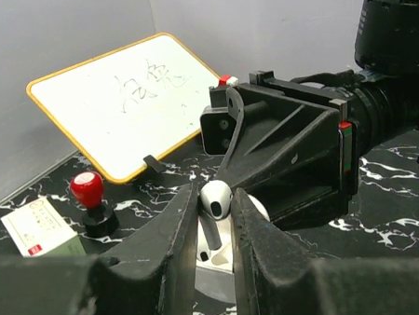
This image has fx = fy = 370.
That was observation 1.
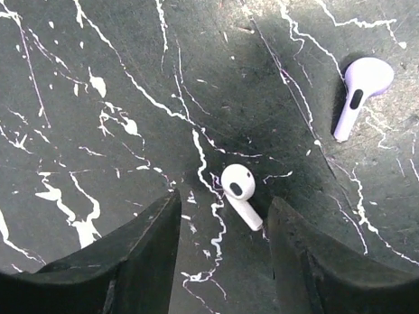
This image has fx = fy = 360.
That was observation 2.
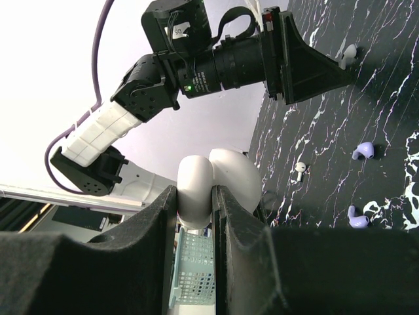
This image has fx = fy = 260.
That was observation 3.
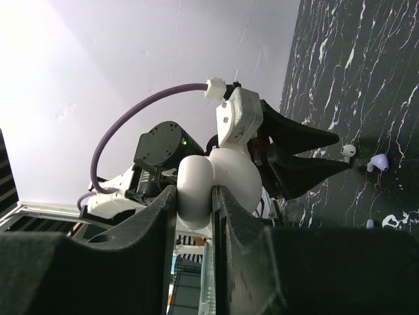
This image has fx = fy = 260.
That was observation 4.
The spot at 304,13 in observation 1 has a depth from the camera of 596 millimetres.
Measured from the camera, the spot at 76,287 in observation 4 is 37 millimetres away.
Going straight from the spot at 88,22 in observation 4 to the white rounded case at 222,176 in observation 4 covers 791 millimetres.
